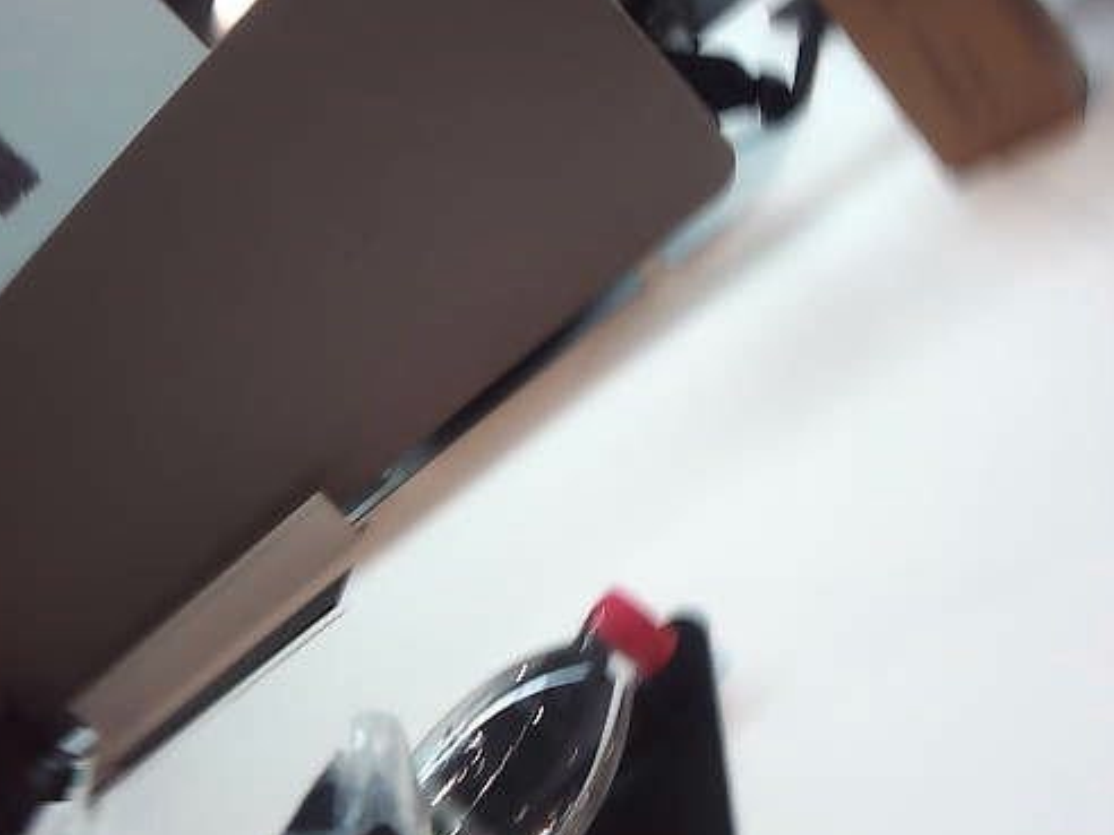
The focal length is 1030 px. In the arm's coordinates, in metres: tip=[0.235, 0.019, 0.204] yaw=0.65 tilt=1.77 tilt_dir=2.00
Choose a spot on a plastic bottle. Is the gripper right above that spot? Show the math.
Plastic bottle: pixel (537, 761)
Going straight down, the gripper lands: below the image
Offset right in the image ≈ -0.086 m
Offset up in the image ≈ 0.231 m
Image right, in the arm's axes = (cos(yaw), sin(yaw)) = (cos(0.65), sin(0.65)) = (0.796, 0.605)
Image up, in the arm's axes = (-sin(yaw), cos(yaw)) = (-0.605, 0.796)
Move = offset right · image right + offset up · image up = -0.086 · (0.796, 0.605) + 0.231 · (-0.605, 0.796) = (-0.208, 0.132) m
Target = tip + move = (0.235, 0.019) + (-0.208, 0.132) = (0.027, 0.151) m
Length of the move = √((-0.208)² + 0.132²) = 0.246 m
Lined up (within 0.02 m)? 0.246 ≥ 0.02, so no
